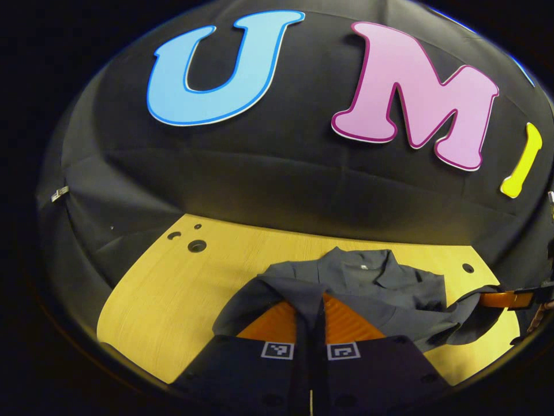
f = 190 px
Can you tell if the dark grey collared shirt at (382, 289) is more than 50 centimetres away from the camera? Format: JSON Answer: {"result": false}
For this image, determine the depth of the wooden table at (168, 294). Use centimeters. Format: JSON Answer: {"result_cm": 30.8}
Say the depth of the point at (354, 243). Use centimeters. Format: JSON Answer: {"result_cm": 47.6}
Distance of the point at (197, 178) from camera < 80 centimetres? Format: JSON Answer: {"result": true}
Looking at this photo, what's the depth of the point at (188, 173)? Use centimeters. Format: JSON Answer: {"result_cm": 41.3}
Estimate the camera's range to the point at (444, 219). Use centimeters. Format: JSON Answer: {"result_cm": 34.5}
